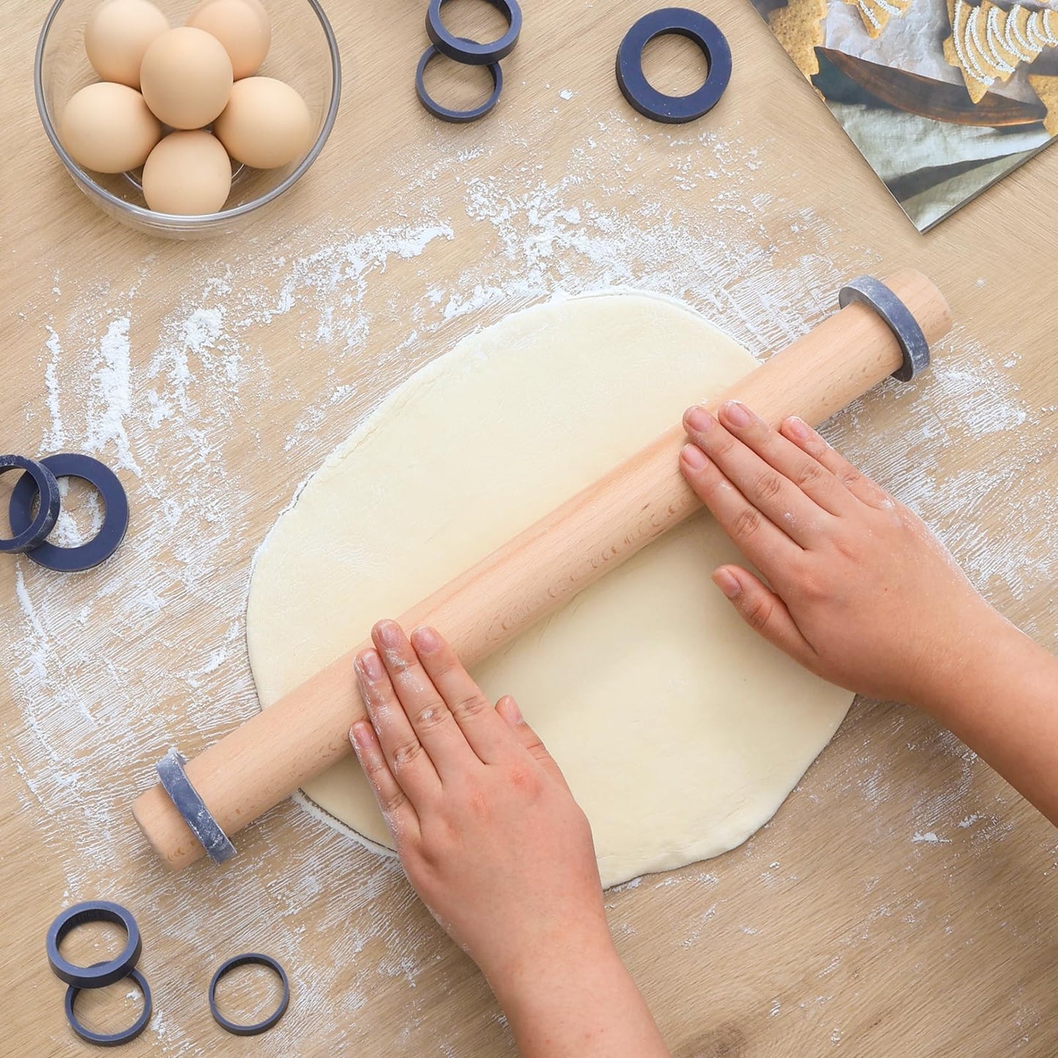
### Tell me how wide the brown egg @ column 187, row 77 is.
45 mm, roughly.

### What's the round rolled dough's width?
The round rolled dough: about 266 mm.

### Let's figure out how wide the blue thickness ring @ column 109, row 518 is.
Looks like 56 mm.

